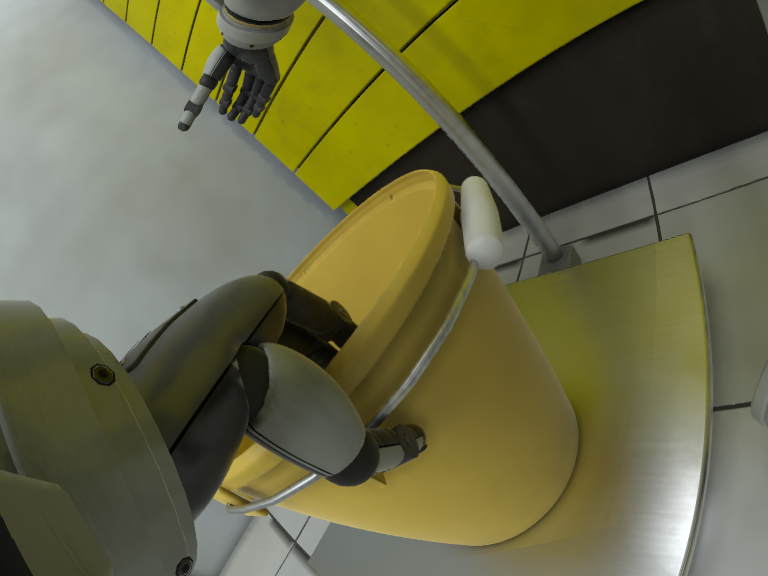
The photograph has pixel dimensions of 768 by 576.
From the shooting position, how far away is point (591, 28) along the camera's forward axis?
1.179 feet

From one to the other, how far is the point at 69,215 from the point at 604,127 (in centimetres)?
120.1

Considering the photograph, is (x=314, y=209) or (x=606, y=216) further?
(x=314, y=209)

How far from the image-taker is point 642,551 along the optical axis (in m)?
0.152

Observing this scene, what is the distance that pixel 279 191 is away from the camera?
97.9cm

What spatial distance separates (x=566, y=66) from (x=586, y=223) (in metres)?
0.297

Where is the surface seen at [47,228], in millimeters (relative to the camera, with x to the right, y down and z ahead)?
(-836, -148, 564)

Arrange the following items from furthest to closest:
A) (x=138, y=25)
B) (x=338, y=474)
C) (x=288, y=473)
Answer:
1. (x=138, y=25)
2. (x=288, y=473)
3. (x=338, y=474)

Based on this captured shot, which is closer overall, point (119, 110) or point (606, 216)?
point (606, 216)

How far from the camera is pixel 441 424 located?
0.154 metres

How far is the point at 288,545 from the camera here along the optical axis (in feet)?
1.831

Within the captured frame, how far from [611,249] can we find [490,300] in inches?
17.75

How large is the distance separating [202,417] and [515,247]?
754 millimetres

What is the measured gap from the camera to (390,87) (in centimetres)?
61.5

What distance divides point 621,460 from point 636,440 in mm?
22

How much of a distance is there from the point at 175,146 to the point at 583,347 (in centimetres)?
104.9

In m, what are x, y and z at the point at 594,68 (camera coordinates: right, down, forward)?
(0.352, -0.367, 0.424)

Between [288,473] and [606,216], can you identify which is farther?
[606,216]

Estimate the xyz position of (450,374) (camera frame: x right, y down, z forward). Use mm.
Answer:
(30, 40, 153)

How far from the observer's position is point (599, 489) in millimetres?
219

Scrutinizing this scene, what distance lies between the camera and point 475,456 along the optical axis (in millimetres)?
170

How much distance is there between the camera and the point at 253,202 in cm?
92.4

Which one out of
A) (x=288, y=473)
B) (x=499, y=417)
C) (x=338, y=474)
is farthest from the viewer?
(x=499, y=417)
